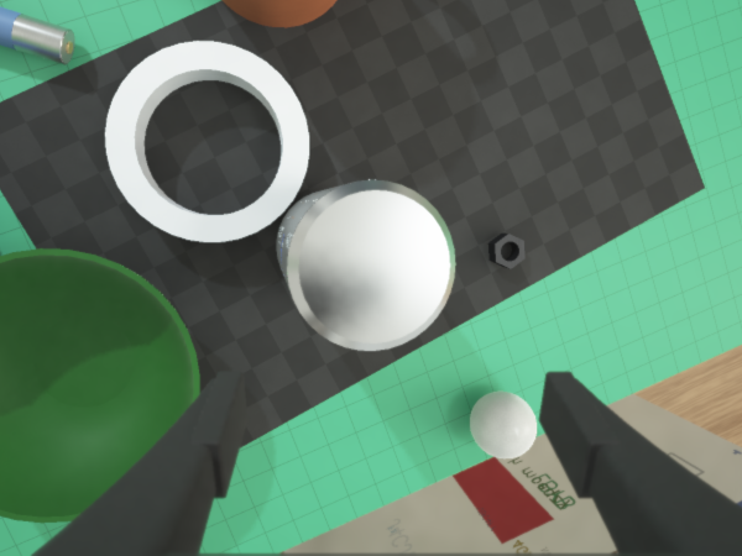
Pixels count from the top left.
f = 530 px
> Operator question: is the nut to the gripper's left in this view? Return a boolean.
False
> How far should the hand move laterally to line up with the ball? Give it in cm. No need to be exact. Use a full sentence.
The off-center distance of the ball from the gripper centerline is 8 cm right.
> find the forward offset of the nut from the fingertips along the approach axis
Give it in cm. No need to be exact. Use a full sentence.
The along-axis distance from the fingertips to the nut works out to 21 cm.
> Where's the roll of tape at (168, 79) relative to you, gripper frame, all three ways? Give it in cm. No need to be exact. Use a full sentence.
I can touch the roll of tape with my fingertips by moving 10 cm left, 6 cm up and 19 cm forward.
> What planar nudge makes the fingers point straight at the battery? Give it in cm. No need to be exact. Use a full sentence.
The end effector points straight at the battery after shifting 18 cm left and 8 cm up.
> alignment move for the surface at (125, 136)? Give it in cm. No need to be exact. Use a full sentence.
The gripper is lined up with the surface at (125, 136) once it moves 12 cm left and 3 cm up.
